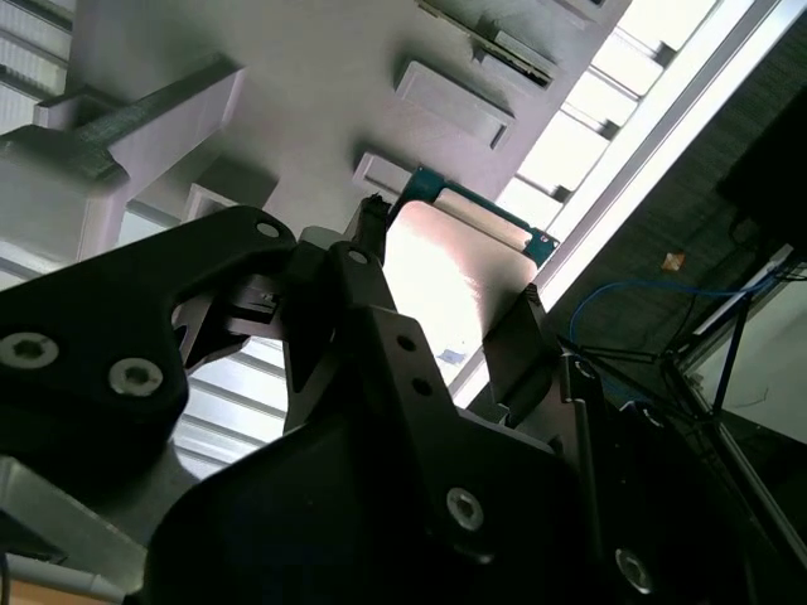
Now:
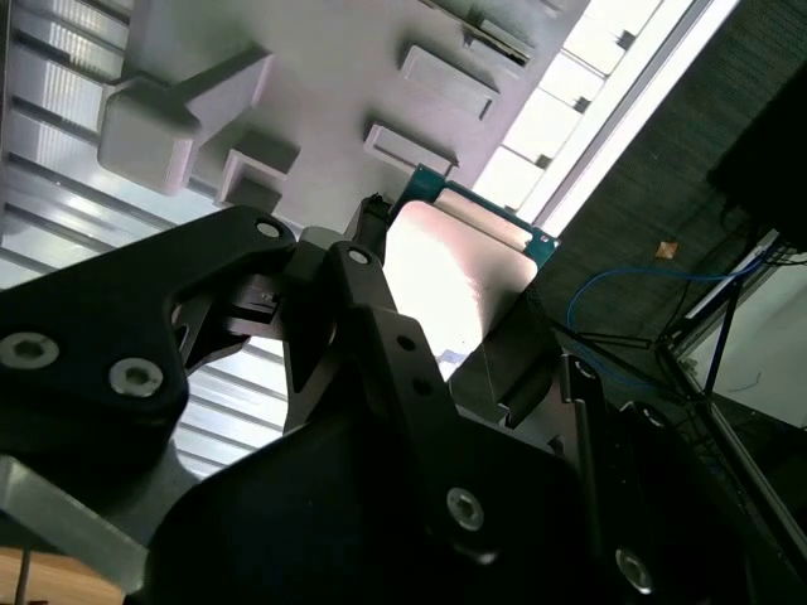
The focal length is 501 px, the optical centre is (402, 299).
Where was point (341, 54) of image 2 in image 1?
[326, 70]
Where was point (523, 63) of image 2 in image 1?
[545, 83]
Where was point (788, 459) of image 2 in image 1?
[794, 475]
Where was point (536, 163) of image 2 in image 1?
[554, 195]
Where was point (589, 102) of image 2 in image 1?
[619, 128]
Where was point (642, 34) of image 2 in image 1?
[685, 49]
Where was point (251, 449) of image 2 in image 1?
hidden
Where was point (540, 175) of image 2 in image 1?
[559, 209]
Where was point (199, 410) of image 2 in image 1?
hidden
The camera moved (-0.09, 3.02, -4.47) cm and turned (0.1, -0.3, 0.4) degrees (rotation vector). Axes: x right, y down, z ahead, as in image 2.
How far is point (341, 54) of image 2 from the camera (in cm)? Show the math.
Match in image 1: (326, 70)
Lens distortion: small
With the camera's turn undone = (326, 70) rotated by (-0.1, 0.3, -0.4) degrees = (327, 72)
Shift in y = 72 - 54 = 18 px
Pixels from centre = 72 - 299 = -227 px
Depth = (focal length * move down - pixels from centre * move ahead) / shift = (501 * 3.02 - (-227) * (-4.47)) / 18 = (1513.02 - 1014.69) / 18 = 498.33 / 18 = 27.7 cm
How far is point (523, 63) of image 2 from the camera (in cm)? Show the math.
Match in image 1: (545, 83)
Lens distortion: small
With the camera's turn undone = (545, 83) rotated by (-0.1, 0.3, -0.4) degrees = (546, 83)
Shift in x = 546 - 523 = 23 px
Pixels from centre = 546 - 402 = 144 px
Depth = (focal length * move right - pixels from centre * move ahead) / shift = (501 * (-0.09) - 144 * (-4.47)) / 23 = (-45.09 - (-643.68)) / 23 = 598.59 / 23 = 26.0 cm
